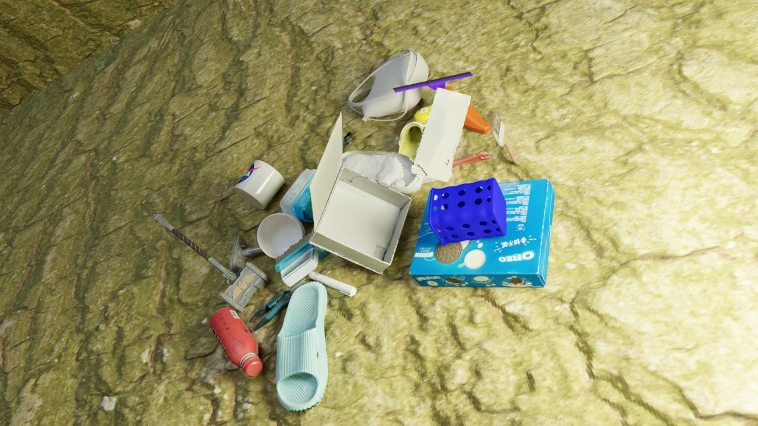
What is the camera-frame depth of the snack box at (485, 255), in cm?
98.6
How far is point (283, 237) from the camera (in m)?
1.20
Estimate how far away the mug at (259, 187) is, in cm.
138.8
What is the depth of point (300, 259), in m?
1.13
